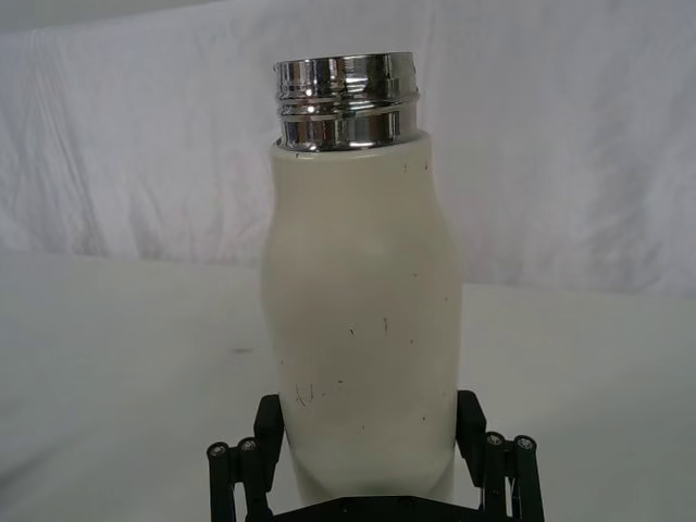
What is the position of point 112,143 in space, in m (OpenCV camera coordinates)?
(-0.341, -0.178, 0.606)

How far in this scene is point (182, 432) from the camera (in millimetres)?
311

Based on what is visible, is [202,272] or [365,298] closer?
[365,298]

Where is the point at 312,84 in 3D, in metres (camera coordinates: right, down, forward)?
(-0.010, -0.048, 0.111)

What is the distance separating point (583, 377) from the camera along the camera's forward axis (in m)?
0.333

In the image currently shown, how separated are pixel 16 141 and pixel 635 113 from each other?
83.1cm

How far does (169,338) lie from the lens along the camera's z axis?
1.406ft

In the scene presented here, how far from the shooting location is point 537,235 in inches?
19.03

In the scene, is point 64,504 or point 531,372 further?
point 531,372

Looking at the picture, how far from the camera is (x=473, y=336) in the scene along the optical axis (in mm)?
396

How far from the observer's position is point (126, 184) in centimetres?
62.8

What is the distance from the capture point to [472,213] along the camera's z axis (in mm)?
495

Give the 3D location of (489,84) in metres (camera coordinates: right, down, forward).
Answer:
(0.141, -0.188, 0.436)

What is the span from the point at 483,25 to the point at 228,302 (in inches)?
15.53

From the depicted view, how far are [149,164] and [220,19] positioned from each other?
22.5cm

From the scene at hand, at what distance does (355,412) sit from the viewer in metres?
0.134

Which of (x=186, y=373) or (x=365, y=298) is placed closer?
(x=365, y=298)

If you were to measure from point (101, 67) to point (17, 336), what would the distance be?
357mm

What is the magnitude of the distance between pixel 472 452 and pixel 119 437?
0.273 meters

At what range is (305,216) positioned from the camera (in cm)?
11.7

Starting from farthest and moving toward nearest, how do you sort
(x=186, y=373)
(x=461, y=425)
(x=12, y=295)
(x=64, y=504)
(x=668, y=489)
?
(x=12, y=295)
(x=186, y=373)
(x=64, y=504)
(x=668, y=489)
(x=461, y=425)

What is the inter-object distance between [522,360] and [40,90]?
2.354 ft

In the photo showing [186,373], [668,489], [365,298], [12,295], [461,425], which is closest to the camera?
[365,298]
